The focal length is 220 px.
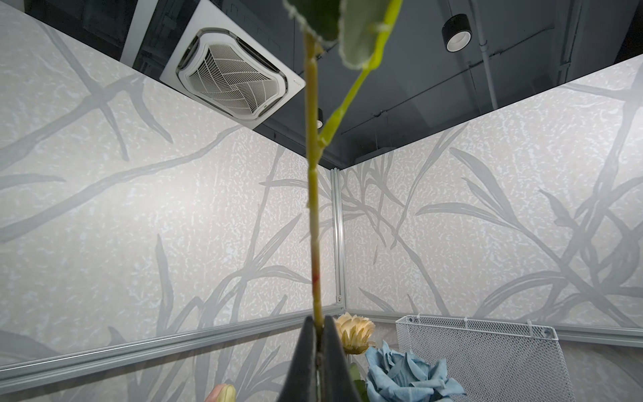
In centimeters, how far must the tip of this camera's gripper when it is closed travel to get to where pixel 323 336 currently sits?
1.6

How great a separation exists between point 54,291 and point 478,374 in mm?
940

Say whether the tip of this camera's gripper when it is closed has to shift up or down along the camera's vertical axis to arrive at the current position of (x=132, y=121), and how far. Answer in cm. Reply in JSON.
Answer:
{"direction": "up", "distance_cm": 21.5}

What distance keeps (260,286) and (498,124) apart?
0.852m

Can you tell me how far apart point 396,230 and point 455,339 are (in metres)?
0.344

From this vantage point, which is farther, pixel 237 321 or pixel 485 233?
pixel 485 233

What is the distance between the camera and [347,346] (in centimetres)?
30.0

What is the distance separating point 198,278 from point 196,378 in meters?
0.199

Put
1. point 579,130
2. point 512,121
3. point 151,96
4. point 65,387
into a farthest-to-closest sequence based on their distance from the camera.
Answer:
point 512,121, point 579,130, point 151,96, point 65,387

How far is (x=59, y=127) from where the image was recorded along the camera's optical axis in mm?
413

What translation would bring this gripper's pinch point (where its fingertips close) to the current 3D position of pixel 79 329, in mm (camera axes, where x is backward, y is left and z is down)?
(-291, 413, 155)

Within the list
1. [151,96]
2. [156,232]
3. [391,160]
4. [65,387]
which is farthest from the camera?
[391,160]

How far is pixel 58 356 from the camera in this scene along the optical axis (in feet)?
1.133

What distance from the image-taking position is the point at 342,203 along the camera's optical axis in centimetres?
101.3

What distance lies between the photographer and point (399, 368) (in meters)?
0.206

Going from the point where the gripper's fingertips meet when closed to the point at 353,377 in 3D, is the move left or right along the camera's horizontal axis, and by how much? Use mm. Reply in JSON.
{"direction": "right", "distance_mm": 39}

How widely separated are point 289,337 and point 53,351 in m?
0.514

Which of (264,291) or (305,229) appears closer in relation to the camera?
(264,291)

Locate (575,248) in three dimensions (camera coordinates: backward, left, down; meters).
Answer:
(-0.538, -0.613, 0.108)

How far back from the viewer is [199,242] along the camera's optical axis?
22.09 inches

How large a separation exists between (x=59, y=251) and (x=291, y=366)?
1.785ft

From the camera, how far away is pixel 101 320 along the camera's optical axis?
406 mm

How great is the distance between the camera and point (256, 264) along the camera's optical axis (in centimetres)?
67.1

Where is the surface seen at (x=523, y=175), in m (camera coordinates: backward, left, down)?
(-0.627, -0.566, -0.064)

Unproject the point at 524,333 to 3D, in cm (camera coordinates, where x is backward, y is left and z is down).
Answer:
(-53.9, -49.0, 29.8)

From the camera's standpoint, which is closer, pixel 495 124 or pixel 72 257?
pixel 72 257

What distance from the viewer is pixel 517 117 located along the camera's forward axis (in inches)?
25.84
